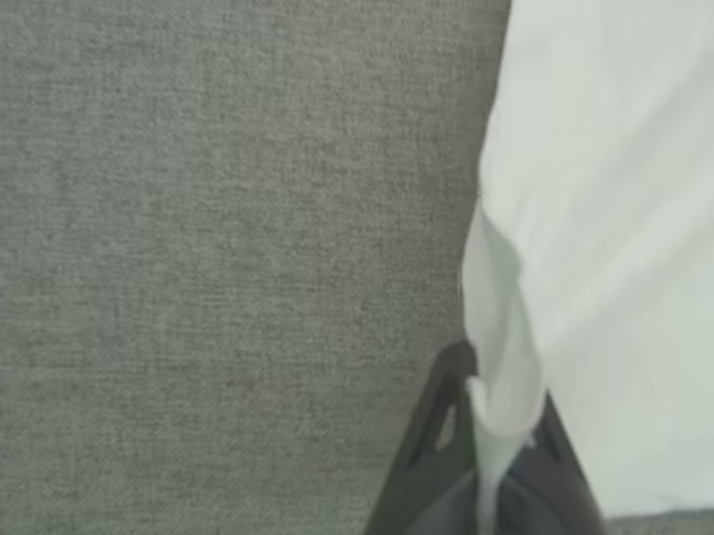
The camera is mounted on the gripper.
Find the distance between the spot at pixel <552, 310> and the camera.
~13.3 centimetres

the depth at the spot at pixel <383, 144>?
~15.1 centimetres

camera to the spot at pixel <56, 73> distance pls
~14.8 centimetres

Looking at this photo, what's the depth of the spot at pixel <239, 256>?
~14.6 centimetres

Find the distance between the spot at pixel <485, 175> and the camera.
~13.6 centimetres

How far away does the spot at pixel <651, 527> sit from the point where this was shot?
~15.1 centimetres

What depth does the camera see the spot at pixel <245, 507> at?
~14.3 centimetres

